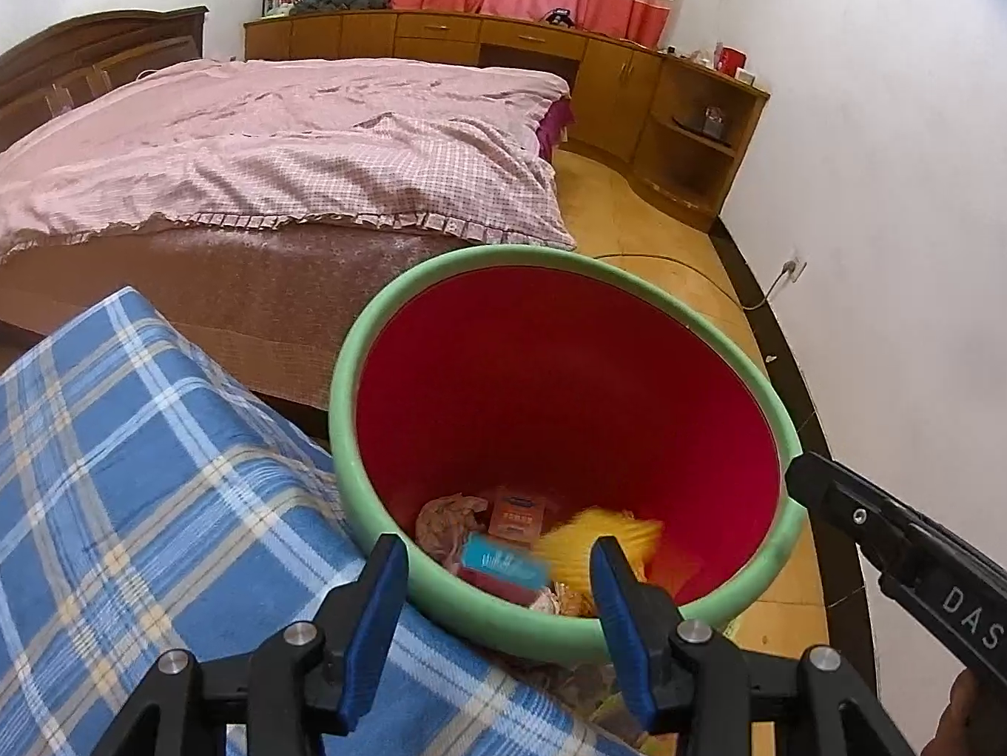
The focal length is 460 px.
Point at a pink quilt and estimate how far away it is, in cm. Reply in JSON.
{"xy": [274, 146], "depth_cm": 54.9}
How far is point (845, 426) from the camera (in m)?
0.889
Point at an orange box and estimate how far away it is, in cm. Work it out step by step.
Location: (521, 517)
Opposite edges: (490, 512), (543, 524)
Span in pixels = √((543 - 490)² + (524 - 512)²) = 54 px
Real span ≈ 4.8 cm
Distance = focal length × real span / span in pixels = 460 × 4.8 / 54 = 40.9 cm
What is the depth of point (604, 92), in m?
2.016
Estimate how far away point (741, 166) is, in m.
1.607
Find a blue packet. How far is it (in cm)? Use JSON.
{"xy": [507, 560], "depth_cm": 34.3}
